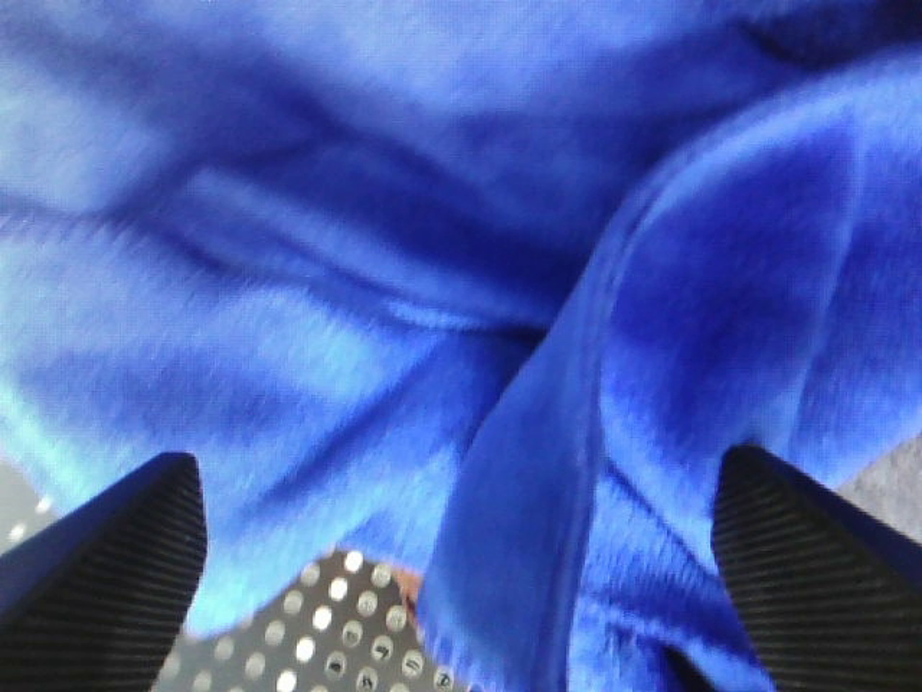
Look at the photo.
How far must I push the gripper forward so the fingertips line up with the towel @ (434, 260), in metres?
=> Approximately 0.04 metres.
